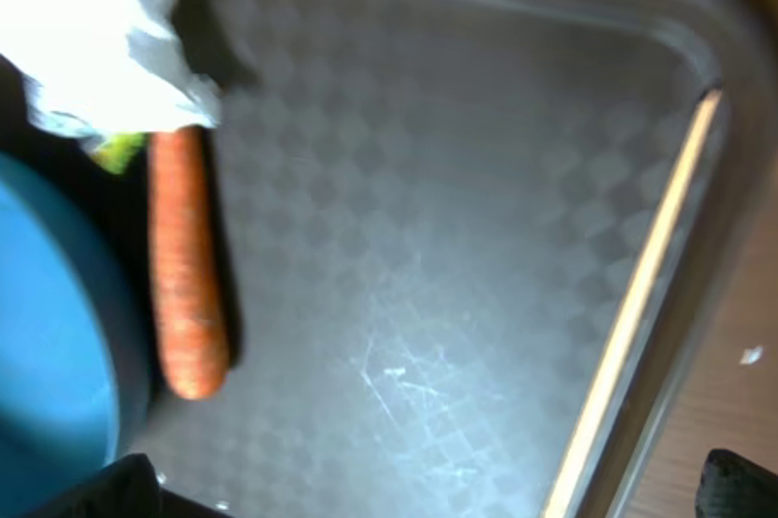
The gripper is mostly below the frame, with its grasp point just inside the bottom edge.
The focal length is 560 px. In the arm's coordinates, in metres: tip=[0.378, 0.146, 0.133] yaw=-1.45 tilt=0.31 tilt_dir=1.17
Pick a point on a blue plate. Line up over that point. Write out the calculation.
Blue plate: pixel (12, 385)
Spot straight below the gripper: (510, 295)
Error right in the image ~ -0.280 m
Error up in the image ~ -0.077 m
Image right, in the arm's axes = (cos(yaw), sin(yaw)) = (cos(-1.45), sin(-1.45)) = (0.121, -0.993)
Image up, in the arm's axes = (-sin(yaw), cos(yaw)) = (0.993, 0.121)
Move = error right * image right + error up * image up = -0.280 * (0.121, -0.993) + (-0.077) * (0.993, 0.121) = (-0.110, 0.269) m
Target = tip + move = (0.378, 0.146) + (-0.110, 0.269) = (0.268, 0.415) m
Distance to move = sqrt((-0.110)**2 + 0.269**2) = 0.291 m
Lined up before the move (within 0.02 m)? 0.291 >= 0.02, so no
